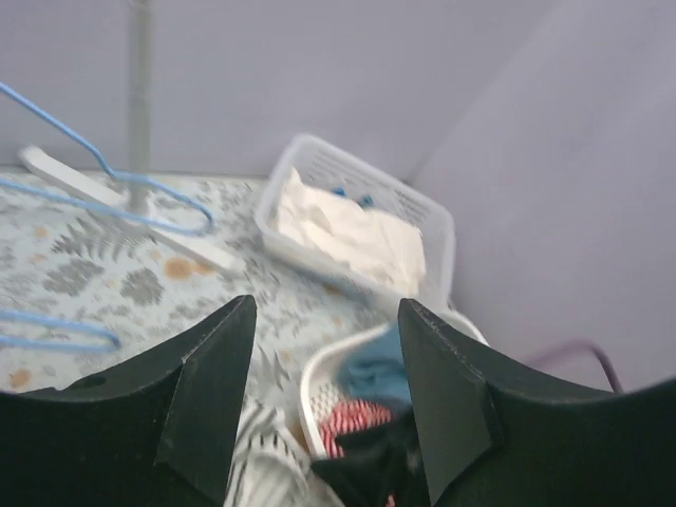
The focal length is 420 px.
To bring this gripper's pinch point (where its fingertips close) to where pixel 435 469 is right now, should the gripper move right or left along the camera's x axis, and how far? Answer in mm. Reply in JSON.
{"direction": "right", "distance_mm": 27}

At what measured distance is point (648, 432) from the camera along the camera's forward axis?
3.9 centimetres

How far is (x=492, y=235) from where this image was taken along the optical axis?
0.797 meters

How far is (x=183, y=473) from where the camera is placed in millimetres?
79

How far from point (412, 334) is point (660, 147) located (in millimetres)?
629

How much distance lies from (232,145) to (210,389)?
715mm

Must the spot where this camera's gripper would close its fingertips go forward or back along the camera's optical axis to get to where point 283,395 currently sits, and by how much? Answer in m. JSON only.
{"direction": "forward", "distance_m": 0.453}

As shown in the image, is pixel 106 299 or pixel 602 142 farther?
pixel 602 142

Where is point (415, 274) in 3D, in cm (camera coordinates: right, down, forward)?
(16.0, 3.1, 77.4)

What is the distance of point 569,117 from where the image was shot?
26.12 inches

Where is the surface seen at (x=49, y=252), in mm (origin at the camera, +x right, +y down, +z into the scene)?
(-394, -6, 575)

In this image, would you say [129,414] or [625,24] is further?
[625,24]

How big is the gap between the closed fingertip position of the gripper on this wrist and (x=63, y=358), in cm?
50.5

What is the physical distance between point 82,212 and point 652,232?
825mm

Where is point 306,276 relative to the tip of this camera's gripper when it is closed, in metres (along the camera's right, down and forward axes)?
(-0.039, 0.015, 0.583)

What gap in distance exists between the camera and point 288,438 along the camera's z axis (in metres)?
0.515

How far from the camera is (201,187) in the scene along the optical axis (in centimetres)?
74.4

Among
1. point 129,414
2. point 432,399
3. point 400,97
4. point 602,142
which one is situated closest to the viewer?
point 129,414

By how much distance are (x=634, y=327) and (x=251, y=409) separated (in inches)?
21.60

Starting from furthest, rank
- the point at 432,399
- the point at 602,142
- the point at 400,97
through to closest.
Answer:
the point at 400,97
the point at 602,142
the point at 432,399

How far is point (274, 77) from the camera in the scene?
2.177ft

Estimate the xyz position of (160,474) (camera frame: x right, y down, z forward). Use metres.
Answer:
(-0.029, 0.037, 0.070)

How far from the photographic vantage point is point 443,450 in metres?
0.093

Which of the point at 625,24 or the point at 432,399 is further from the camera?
the point at 625,24

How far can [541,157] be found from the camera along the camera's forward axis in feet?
2.318

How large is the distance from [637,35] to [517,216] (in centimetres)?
30.8

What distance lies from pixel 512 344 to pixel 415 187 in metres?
0.422
